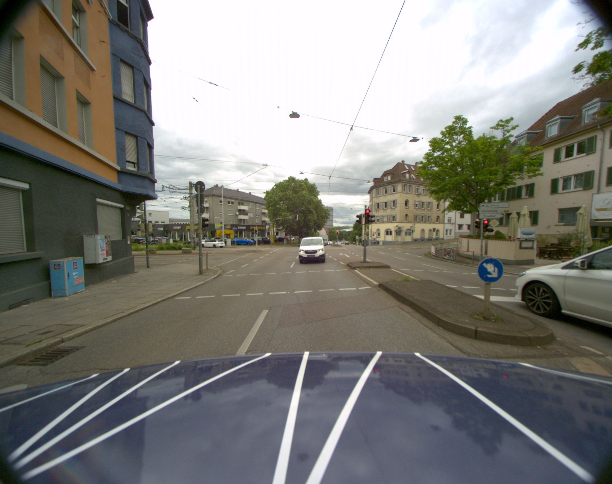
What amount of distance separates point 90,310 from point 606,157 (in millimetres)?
32507

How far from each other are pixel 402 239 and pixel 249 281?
42.6 metres

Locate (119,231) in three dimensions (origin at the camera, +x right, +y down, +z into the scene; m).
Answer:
(-9.21, -0.64, 10.55)

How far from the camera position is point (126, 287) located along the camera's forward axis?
8.20 m

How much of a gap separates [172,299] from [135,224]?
1046 cm

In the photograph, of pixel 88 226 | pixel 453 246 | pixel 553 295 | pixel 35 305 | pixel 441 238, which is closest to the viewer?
pixel 553 295

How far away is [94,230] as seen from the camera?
825 centimetres

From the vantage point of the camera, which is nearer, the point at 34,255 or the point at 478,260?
the point at 34,255

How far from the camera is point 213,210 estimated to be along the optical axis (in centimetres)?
5646

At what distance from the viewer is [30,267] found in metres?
5.50

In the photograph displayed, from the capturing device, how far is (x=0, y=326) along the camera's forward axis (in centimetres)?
436

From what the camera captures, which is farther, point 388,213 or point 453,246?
point 388,213

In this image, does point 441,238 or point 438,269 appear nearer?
point 438,269

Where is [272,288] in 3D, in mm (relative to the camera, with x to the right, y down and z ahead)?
(-1270, 1599, 7830)

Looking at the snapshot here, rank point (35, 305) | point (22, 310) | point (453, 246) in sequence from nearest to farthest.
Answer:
point (22, 310)
point (35, 305)
point (453, 246)

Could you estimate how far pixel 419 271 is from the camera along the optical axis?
1285 cm

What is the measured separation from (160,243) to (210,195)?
3062cm

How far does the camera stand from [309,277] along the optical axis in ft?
36.3

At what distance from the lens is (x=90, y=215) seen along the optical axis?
8.06 meters

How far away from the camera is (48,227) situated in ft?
20.0

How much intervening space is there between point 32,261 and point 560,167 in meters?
34.8

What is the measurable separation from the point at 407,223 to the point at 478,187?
27591mm

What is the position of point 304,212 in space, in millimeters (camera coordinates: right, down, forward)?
(-564, -7700, 51496)
